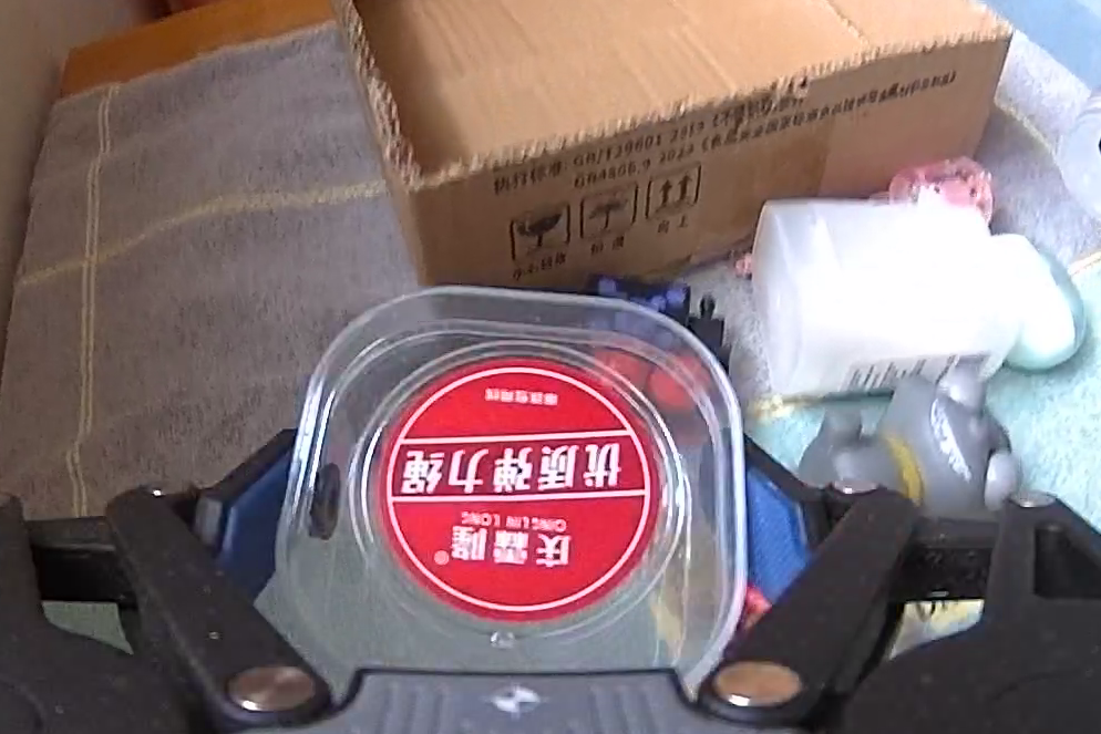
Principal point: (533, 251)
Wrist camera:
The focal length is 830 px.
where is the grey figurine relative to the camera? answer as x, y, z in centimeters, using x forward, y right, z down.
(20.8, 12.0, 5.6)
position of the round red label wrt camera, x forward, y right, z down, units centimeters?
(12.6, 0.1, 3.6)
